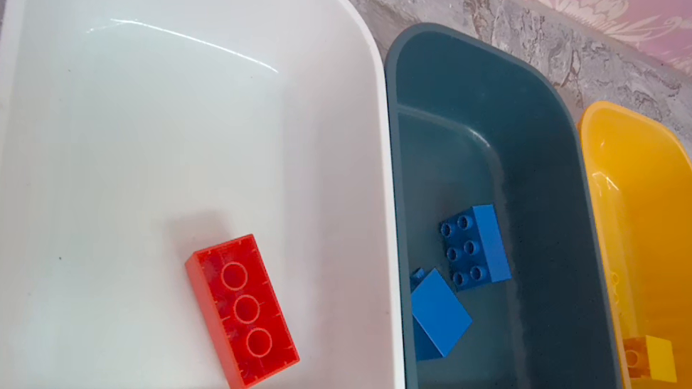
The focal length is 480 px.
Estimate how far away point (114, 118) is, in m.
0.240
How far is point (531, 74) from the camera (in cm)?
32.3
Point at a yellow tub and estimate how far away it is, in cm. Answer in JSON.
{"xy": [668, 301], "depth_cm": 41.8}
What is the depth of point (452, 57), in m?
0.304
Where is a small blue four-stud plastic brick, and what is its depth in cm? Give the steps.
Pixel: (474, 248)
Opposite edges: (445, 254), (502, 240)
Span in the image = sqrt((502 - 445)^2 + (254 - 240)^2) = 59 px
True span: about 3.7 cm
Distance from the camera = focal length * true span / span in the image = 480 * 3.7 / 59 = 30.1 cm
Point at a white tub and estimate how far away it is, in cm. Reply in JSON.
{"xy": [190, 103], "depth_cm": 26.0}
